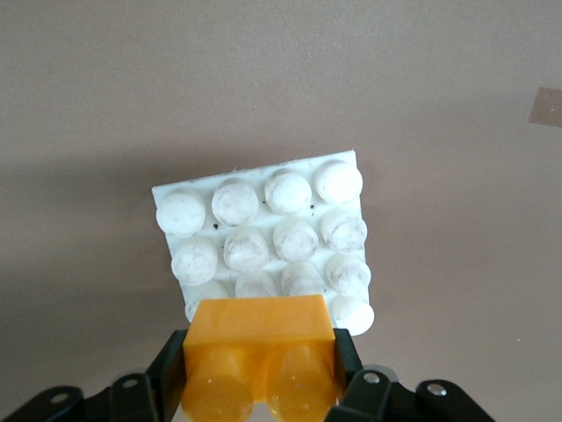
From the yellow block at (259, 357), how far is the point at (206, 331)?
25 mm
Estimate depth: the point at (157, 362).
127 mm
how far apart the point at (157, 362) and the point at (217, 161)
120 mm
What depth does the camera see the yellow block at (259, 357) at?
139 mm
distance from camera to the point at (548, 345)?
297 mm
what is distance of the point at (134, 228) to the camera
214 mm
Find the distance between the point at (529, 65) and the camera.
217 mm
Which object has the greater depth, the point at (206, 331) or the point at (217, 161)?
the point at (217, 161)
